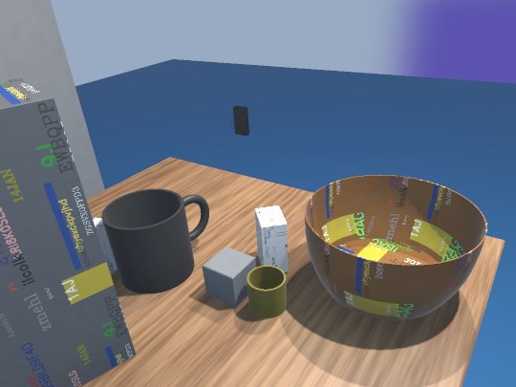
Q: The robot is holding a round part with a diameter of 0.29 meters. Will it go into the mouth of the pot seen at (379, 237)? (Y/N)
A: N
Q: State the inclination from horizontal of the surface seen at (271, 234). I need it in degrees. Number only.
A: 90
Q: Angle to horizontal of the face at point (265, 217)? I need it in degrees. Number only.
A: 1
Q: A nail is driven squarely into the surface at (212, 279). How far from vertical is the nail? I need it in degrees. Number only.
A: 90
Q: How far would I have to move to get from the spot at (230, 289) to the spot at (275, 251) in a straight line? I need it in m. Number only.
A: 0.06
